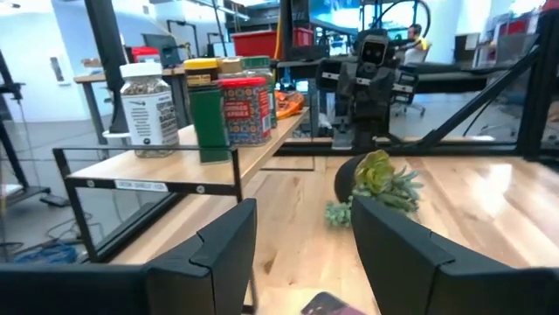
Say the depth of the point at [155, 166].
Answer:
30.3 cm.
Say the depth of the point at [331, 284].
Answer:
32.6 cm.
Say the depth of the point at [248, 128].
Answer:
34.9 cm.
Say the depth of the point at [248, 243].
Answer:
8.6 cm.
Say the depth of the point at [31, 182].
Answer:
264.2 cm.
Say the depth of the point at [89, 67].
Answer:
307.2 cm.
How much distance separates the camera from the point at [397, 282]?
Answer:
7.2 cm.
